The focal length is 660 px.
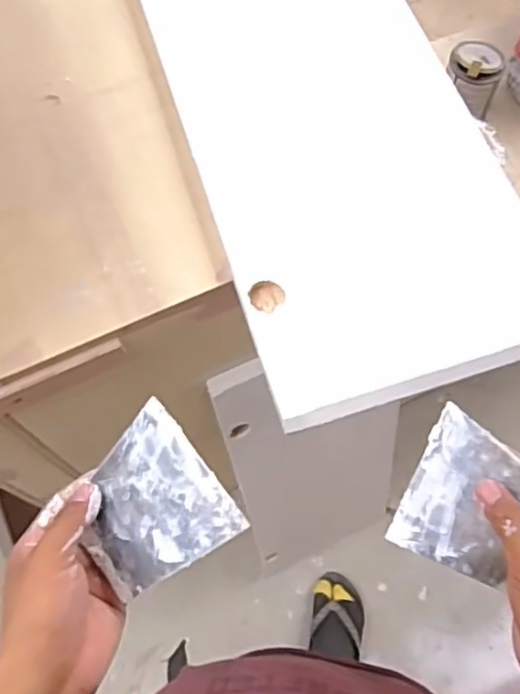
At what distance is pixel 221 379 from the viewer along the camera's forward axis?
2.737ft

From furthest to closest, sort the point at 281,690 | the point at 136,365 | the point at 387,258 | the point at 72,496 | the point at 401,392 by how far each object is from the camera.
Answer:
the point at 136,365 → the point at 387,258 → the point at 401,392 → the point at 72,496 → the point at 281,690

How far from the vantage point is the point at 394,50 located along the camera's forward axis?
717mm

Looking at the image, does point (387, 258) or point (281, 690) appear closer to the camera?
point (281, 690)

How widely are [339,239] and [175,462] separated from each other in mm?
291

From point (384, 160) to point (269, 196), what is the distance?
0.422 ft

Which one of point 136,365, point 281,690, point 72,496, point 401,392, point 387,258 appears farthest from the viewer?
point 136,365

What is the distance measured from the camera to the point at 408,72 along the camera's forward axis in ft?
2.304

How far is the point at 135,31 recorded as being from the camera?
73.5 centimetres

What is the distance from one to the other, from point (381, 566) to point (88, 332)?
1075mm

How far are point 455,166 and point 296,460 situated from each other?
2.933 feet

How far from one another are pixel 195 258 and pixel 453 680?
115.6 cm

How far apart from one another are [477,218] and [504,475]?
0.289 m

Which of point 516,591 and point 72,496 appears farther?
point 72,496

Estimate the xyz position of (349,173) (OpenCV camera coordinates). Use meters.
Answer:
(0.093, -0.180, 0.675)

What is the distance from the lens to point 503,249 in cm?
62.1

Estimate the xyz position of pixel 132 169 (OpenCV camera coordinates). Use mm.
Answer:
(-130, -181, 670)

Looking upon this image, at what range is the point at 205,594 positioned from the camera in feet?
4.576

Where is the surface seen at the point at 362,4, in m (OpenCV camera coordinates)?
(0.120, -0.399, 0.746)

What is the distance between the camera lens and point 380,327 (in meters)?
0.607

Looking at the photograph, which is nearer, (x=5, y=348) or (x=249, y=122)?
(x=5, y=348)

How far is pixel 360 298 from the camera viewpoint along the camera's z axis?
0.619 metres

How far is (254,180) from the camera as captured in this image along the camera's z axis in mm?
660
